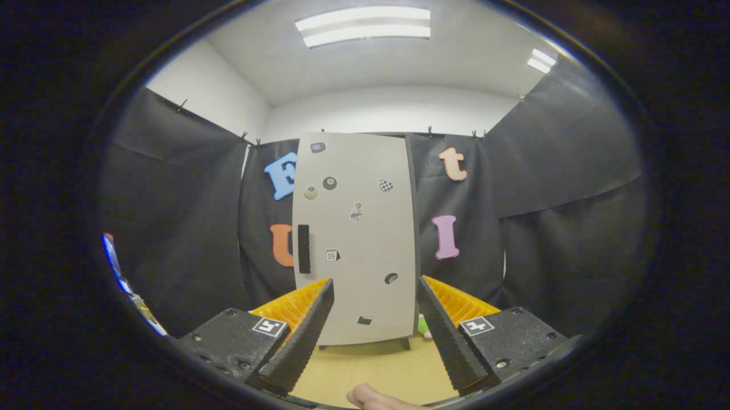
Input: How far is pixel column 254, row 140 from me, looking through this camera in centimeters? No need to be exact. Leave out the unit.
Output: 122
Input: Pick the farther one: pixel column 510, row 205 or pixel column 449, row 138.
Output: pixel column 449, row 138
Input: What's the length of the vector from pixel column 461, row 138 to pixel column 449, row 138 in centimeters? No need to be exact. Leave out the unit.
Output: 9
